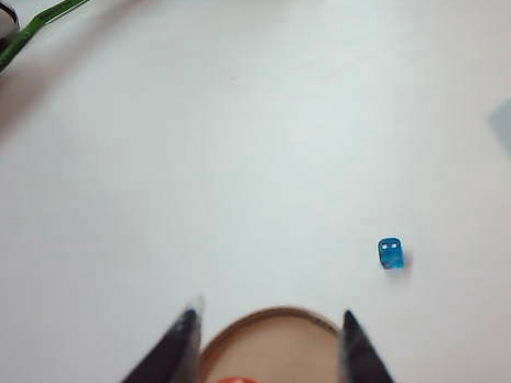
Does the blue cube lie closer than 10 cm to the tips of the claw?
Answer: No.
